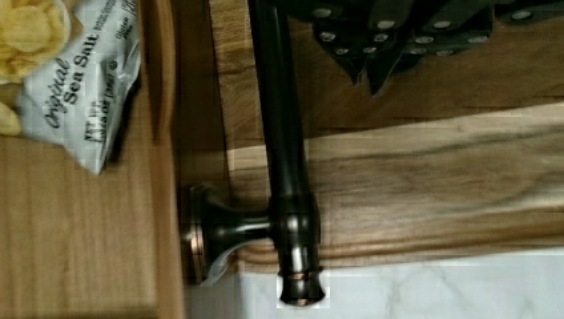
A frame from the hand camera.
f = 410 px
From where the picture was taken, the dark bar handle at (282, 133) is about two hundred twenty-four millimetres away.
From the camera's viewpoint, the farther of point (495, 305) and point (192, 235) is point (495, 305).
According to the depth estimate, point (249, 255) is two hundred eighty-three millimetres from the camera.
